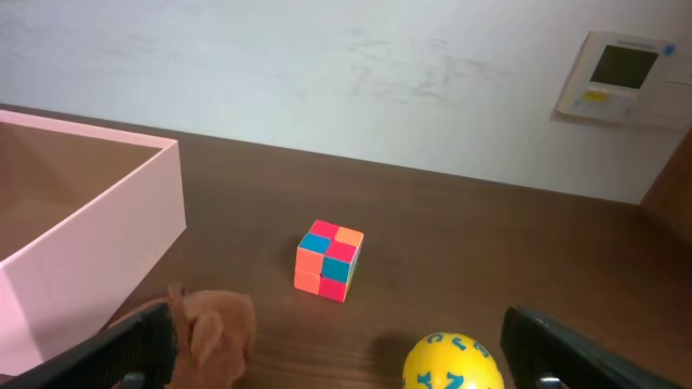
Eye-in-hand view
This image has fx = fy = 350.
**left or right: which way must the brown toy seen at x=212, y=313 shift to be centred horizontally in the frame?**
right

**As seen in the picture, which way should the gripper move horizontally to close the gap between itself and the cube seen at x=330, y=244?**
left

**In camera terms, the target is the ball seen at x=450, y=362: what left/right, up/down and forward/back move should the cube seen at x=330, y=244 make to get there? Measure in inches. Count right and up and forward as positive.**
+3.0, -2.3, -4.1

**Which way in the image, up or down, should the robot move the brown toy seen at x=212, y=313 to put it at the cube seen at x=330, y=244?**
up

